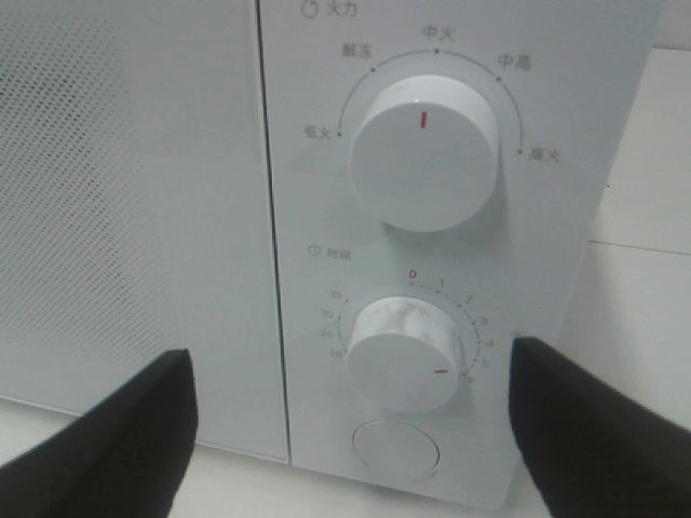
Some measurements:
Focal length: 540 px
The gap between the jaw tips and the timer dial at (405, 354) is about 5 cm.
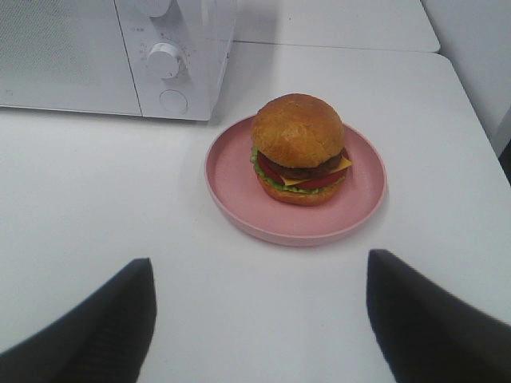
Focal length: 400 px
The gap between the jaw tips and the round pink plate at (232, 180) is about 35 cm.
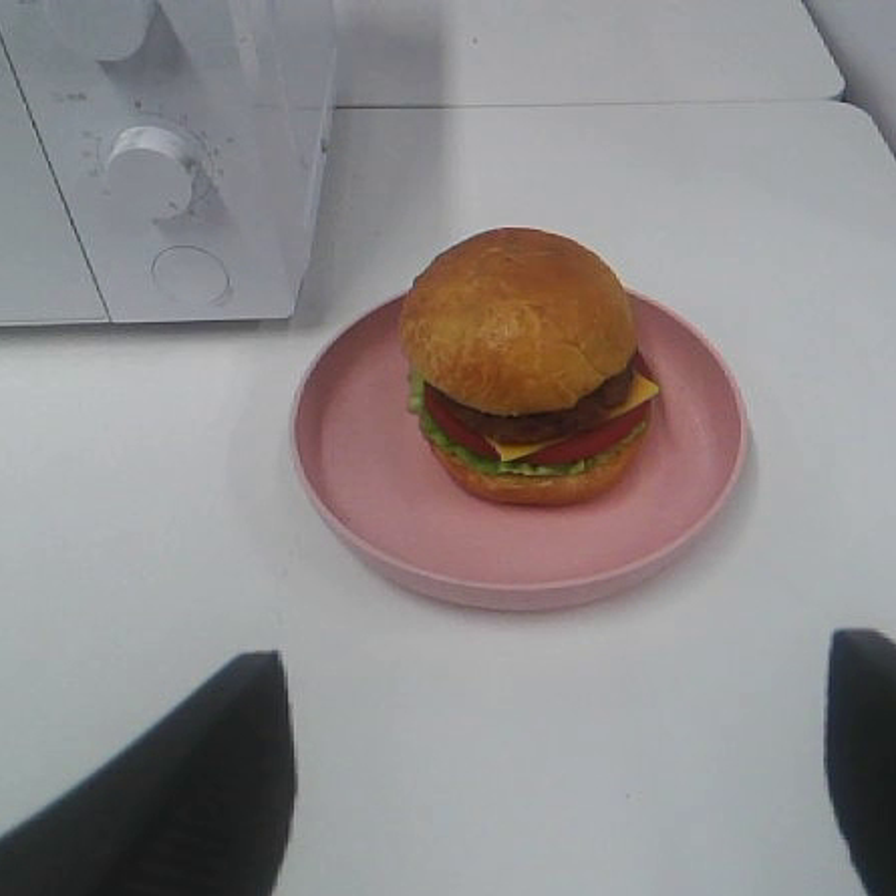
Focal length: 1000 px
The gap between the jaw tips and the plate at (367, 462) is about 36 cm.
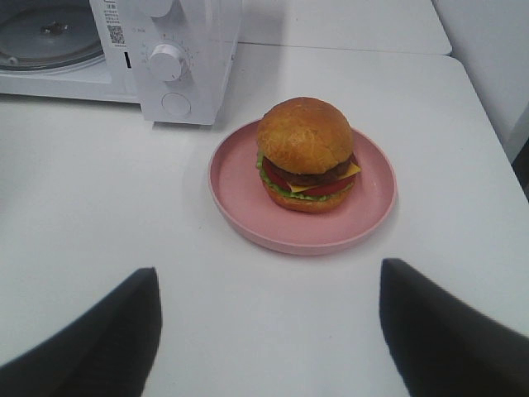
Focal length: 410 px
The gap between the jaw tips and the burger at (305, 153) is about 29 cm.
